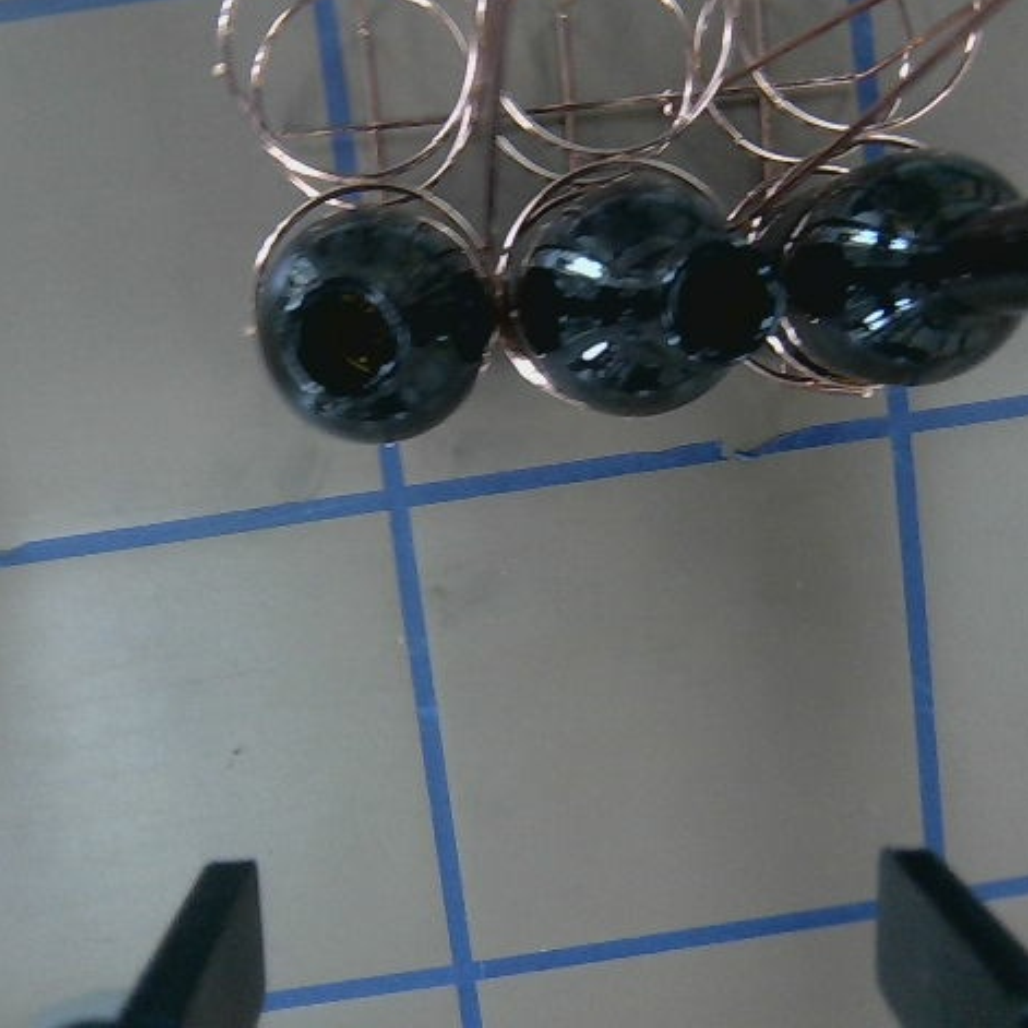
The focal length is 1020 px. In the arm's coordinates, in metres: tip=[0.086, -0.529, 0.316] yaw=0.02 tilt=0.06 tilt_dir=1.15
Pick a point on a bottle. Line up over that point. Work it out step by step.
Bottle: pixel (915, 258)
Where the gripper would land: (497, 589)
Gap right in the picture ≈ 0.113 m
Gap up in the picture ≈ 0.117 m
Picture right, in the arm's axes = (cos(yaw), sin(yaw)) = (cos(0.02), sin(0.02)) = (1.000, 0.020)
Picture up, in the arm's axes = (-sin(yaw), cos(yaw)) = (-0.020, 1.000)
Move = gap right × picture right + gap up × picture up = 0.113 × (1.000, 0.020) + 0.117 × (-0.020, 1.000) = (0.111, 0.119) m
Goal = tip + move = (0.086, -0.529) + (0.111, 0.119) = (0.197, -0.410) m
Distance to move = √(0.111² + 0.119²) = 0.163 m
Already lined up (within 0.02 m)? 0.163 ≥ 0.02, so no
